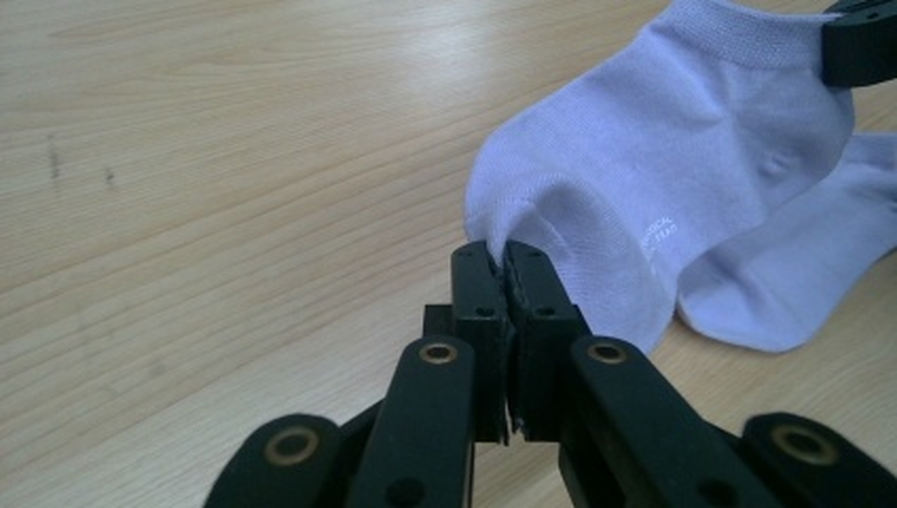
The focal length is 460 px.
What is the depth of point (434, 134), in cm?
24.5
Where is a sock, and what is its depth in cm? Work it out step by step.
Position in the image: (648, 164)
Endpoints: (595, 69), (751, 228)
Size in the image = √((751 - 595)² + (228 - 69)²) = 223 px
Actual size ≈ 7.7 cm
Depth = focal length · actual size / size in the image = 460 · 7.7 / 223 = 15.9 cm
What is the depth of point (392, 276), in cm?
19.9
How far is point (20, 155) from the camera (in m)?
0.21
